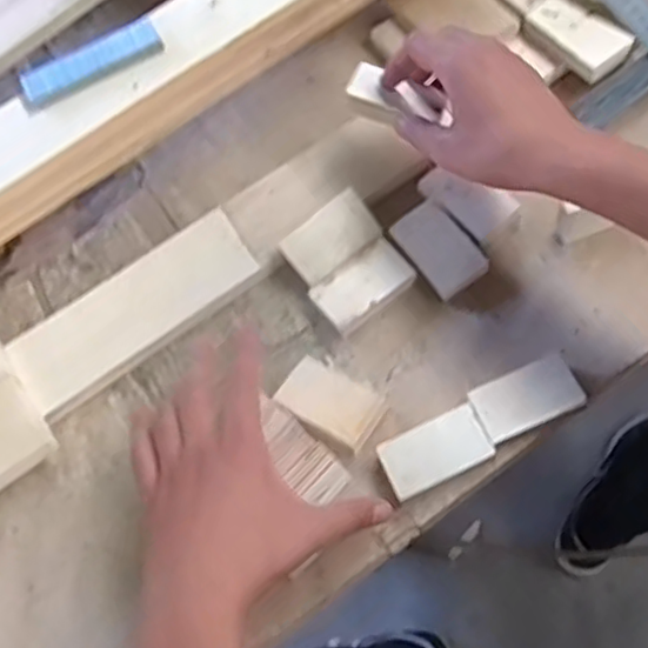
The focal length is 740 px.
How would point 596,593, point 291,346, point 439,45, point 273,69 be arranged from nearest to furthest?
1. point 439,45
2. point 291,346
3. point 273,69
4. point 596,593

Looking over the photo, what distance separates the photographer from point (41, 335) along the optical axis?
0.608 metres

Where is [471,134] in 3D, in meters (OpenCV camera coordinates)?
(0.098, -0.122, 0.477)

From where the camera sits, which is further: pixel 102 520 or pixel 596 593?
pixel 596 593

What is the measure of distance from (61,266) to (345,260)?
23.6 centimetres

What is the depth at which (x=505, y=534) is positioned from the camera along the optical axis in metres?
1.082

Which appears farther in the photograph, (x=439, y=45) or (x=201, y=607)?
(x=439, y=45)

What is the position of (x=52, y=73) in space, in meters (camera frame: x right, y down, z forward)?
(-0.197, -0.186, 0.605)

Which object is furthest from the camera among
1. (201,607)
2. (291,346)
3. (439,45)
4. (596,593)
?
(596,593)

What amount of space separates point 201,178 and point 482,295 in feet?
0.861

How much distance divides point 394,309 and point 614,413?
0.680 meters

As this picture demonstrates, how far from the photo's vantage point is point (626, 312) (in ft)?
1.695

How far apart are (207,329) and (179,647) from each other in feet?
0.895

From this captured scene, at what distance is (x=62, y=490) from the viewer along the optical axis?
554mm

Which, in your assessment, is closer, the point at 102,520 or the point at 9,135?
the point at 102,520

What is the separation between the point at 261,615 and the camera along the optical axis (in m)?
0.474

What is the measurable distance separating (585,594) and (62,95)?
0.915 metres

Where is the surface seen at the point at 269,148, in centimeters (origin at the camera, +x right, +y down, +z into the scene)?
(-4.0, -14.8, 65.5)

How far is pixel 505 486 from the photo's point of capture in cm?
110.1

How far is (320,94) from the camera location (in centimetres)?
66.5

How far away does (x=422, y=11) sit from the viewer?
67.1 centimetres

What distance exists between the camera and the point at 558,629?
3.339 feet

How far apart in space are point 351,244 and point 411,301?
0.063 m
